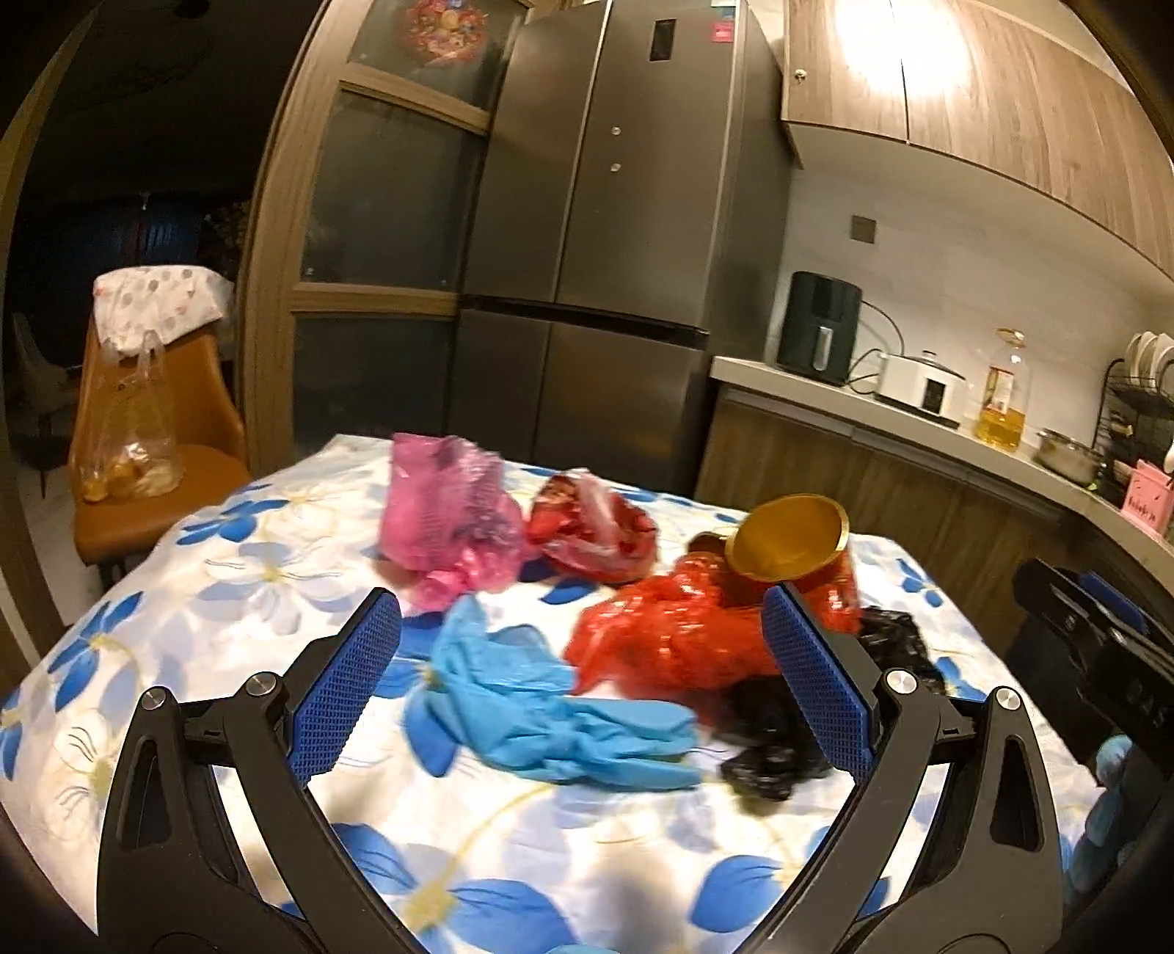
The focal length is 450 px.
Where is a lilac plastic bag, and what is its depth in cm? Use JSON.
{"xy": [450, 525], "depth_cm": 25.3}
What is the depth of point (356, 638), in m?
0.083
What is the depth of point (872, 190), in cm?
103.4
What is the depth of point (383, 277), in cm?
104.8
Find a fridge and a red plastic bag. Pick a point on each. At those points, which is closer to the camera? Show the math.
Fridge: pixel (625, 243), depth ≈ 86.7 cm
Red plastic bag: pixel (601, 538), depth ≈ 29.9 cm
Depths: 29.9 < 86.7
Closer: red plastic bag
